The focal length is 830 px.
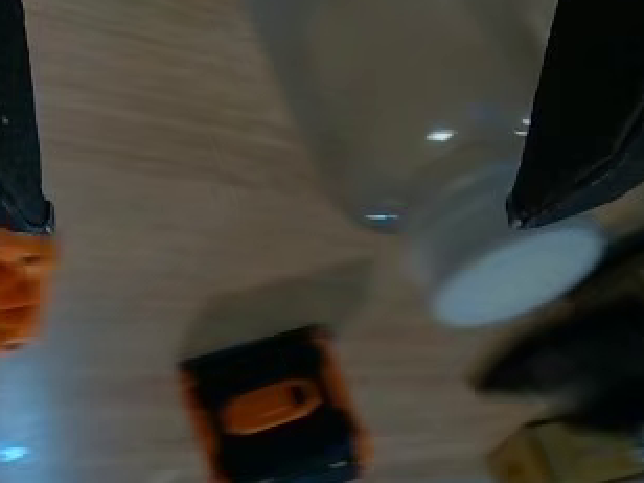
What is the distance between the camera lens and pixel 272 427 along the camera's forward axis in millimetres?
408

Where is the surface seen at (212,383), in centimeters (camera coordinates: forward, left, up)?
(41.8, 5.7, -7.3)

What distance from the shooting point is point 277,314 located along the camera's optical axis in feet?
1.375

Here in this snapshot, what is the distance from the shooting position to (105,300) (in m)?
0.351

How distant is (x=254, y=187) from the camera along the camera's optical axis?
319 millimetres

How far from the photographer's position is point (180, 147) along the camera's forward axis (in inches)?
11.19

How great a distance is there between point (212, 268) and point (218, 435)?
0.318 ft

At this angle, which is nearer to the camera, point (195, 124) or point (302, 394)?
point (195, 124)

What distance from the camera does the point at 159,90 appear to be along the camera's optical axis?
0.257 meters

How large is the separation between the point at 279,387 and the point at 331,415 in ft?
0.097

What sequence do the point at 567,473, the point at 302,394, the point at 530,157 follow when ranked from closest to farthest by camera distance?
the point at 530,157 < the point at 302,394 < the point at 567,473

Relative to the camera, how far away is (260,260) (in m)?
0.368

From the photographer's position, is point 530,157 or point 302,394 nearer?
point 530,157

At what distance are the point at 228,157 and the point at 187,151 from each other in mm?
18

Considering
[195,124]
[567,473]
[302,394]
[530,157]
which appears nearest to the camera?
[530,157]

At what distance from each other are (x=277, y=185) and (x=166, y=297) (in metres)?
0.084

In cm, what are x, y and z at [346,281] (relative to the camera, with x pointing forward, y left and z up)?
(41.4, -1.1, -2.0)

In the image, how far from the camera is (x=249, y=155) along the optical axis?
0.302 metres

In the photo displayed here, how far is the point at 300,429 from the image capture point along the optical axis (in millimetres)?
409

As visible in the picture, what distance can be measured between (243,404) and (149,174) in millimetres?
162

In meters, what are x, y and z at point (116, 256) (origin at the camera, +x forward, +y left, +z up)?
(0.326, 0.083, -0.006)

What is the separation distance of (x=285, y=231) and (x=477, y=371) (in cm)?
29.0
